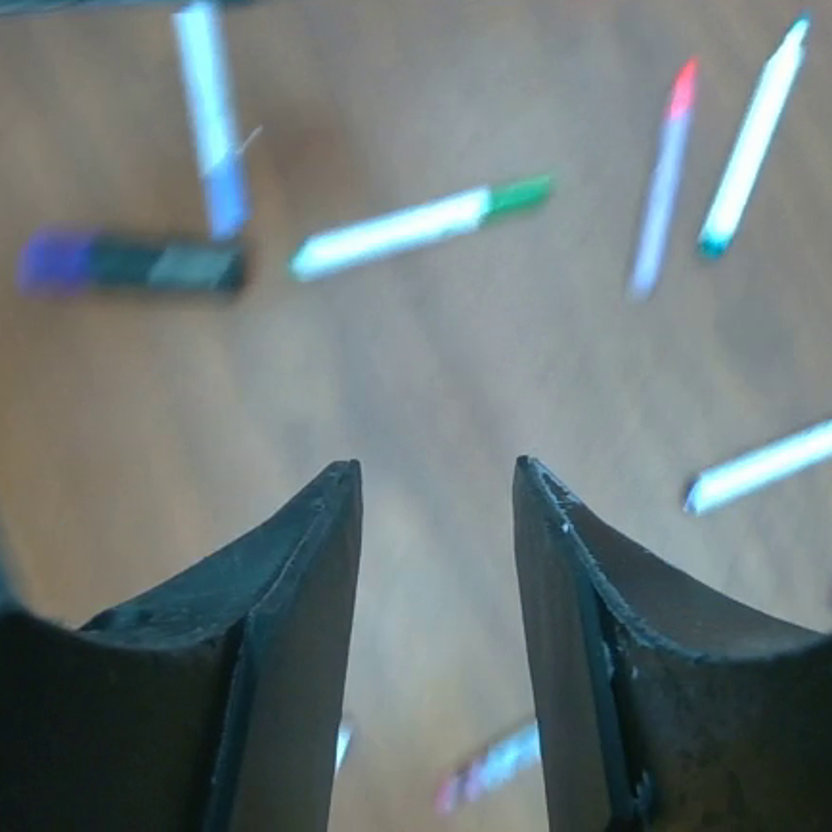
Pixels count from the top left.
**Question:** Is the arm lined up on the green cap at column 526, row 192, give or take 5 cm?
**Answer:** Nope.

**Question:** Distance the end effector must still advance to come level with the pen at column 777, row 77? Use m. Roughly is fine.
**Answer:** 0.23

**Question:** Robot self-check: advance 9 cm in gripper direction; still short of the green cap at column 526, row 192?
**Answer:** Yep.

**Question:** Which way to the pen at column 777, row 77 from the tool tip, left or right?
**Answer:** right

